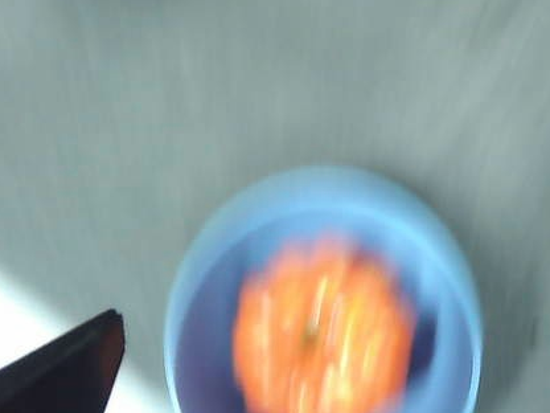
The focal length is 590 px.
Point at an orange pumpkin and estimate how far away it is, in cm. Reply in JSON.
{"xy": [324, 324], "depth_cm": 25.4}
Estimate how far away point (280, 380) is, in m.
0.254
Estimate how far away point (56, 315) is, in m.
0.327
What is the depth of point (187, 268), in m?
0.324
